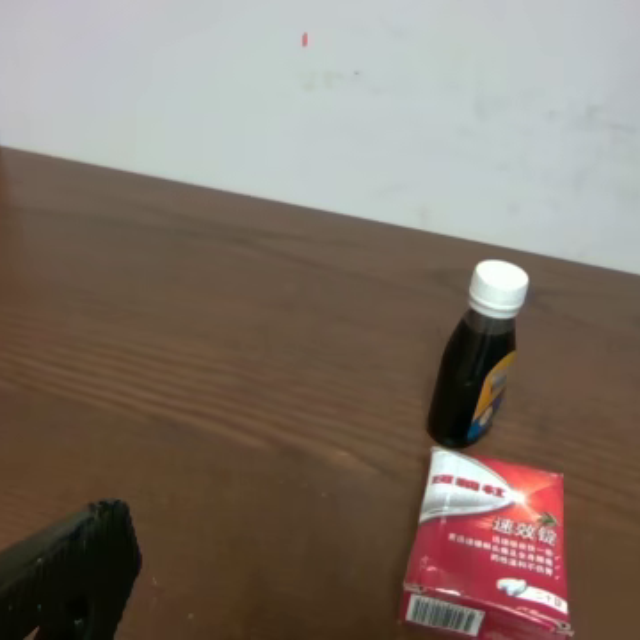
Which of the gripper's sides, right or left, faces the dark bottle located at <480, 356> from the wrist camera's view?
Right
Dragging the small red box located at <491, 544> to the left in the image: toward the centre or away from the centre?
Toward the centre
